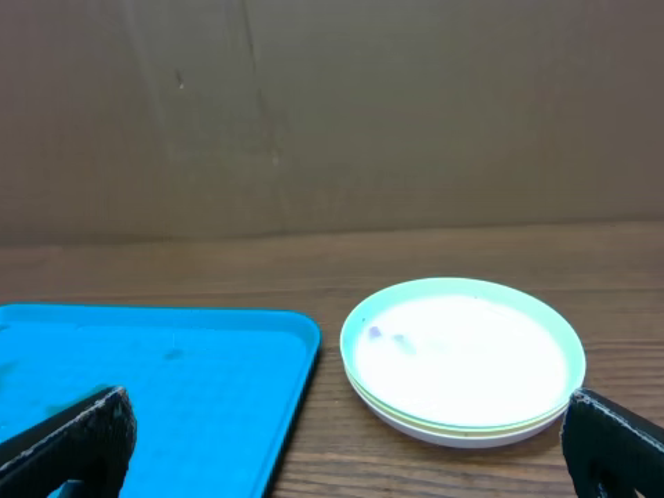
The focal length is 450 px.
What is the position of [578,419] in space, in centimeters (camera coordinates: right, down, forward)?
(4.9, 3.4, 8.7)

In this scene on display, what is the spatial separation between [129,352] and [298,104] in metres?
0.35

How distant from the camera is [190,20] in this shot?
1.782 ft

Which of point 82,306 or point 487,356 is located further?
point 82,306

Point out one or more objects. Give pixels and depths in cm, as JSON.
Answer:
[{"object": "plain brown cardboard wall", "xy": [321, 112], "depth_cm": 57.3}]

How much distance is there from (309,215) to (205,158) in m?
0.16

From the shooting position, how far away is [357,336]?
0.39 m

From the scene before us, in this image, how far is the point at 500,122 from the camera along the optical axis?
21.42 inches

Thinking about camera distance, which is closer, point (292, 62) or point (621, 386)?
point (621, 386)

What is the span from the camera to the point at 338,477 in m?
0.29

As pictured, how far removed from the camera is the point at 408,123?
0.56 meters

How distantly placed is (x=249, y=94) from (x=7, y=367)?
398mm

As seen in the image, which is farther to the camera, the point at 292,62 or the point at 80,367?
the point at 292,62

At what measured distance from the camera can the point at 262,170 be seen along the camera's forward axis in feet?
2.04

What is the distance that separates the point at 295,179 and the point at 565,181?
1.162ft

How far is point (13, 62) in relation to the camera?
60.3 centimetres

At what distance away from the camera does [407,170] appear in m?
0.59

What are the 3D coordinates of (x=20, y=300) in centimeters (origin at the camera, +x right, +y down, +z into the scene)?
(-39.0, 6.5, 57.0)
